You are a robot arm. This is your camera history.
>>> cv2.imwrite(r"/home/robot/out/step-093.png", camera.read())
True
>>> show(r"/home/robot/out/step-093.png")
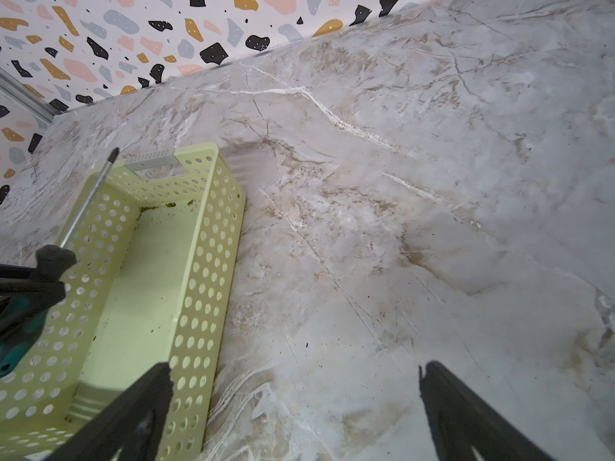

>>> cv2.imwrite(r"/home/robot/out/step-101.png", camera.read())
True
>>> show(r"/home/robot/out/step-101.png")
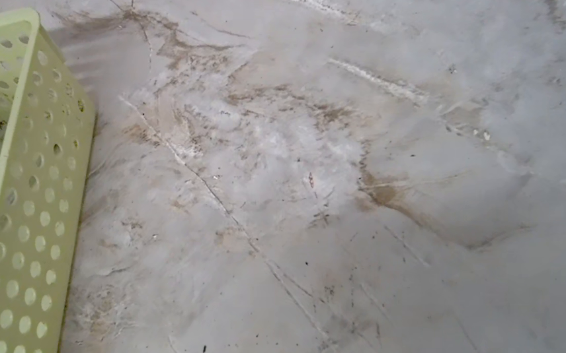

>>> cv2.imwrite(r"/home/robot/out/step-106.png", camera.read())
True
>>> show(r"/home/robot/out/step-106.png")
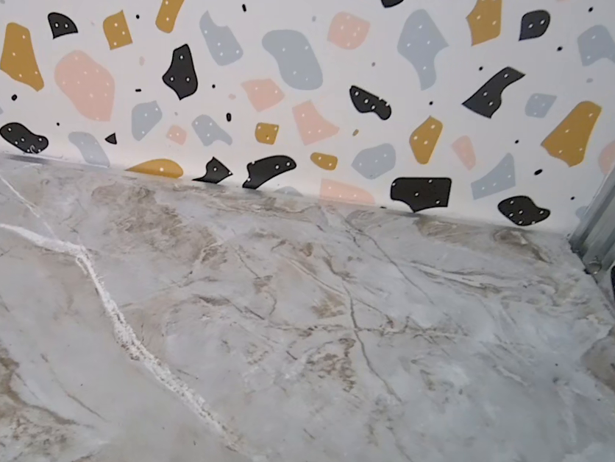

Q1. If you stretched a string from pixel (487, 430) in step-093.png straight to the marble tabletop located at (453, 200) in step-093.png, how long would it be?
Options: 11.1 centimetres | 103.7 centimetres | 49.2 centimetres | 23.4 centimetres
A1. 23.4 centimetres

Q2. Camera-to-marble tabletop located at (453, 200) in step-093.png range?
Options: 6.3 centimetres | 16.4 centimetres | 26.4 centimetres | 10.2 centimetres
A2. 26.4 centimetres

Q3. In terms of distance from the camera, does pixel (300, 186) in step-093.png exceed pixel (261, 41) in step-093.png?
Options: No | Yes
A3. No

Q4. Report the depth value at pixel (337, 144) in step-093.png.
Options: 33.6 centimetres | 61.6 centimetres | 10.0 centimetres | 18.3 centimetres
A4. 33.6 centimetres

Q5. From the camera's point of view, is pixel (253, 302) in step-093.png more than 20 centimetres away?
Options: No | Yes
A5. Yes

